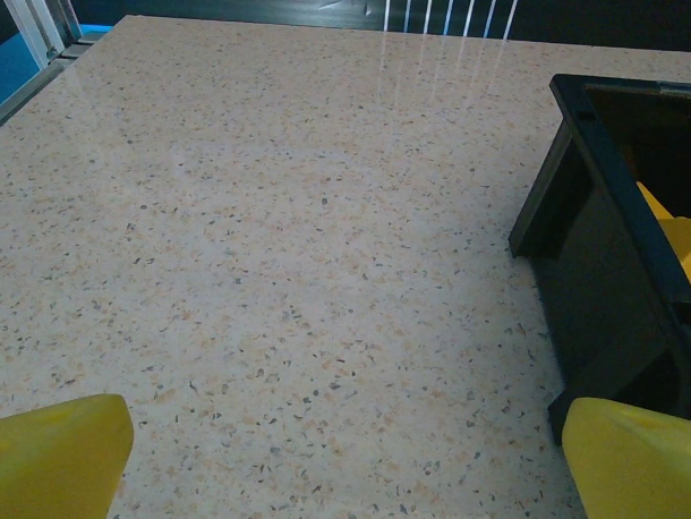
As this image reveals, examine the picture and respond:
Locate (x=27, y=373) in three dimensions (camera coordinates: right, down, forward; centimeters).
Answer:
(-12.7, 4.6, 17.3)

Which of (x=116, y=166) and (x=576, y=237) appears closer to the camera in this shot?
(x=576, y=237)

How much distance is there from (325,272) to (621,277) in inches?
4.79

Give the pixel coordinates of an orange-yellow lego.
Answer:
(674, 231)

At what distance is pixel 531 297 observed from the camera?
207 millimetres

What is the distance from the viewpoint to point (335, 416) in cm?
16.6

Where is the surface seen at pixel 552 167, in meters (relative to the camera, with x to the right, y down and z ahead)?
(0.087, -0.039, 0.186)

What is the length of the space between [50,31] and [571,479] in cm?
52.3

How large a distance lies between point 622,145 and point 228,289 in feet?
0.63

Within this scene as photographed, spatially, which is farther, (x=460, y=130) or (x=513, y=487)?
(x=460, y=130)

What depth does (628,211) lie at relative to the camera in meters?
0.13

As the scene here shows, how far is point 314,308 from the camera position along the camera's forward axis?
0.20 metres

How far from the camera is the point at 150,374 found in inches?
6.89

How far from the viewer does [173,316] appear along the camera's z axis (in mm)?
193

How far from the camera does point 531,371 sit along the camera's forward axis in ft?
0.60

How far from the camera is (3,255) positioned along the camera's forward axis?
214mm

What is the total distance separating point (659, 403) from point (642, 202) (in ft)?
0.19

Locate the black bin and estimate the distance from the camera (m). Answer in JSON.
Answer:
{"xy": [595, 260], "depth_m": 0.158}

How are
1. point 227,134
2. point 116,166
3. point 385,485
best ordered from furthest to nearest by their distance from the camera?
point 227,134 → point 116,166 → point 385,485
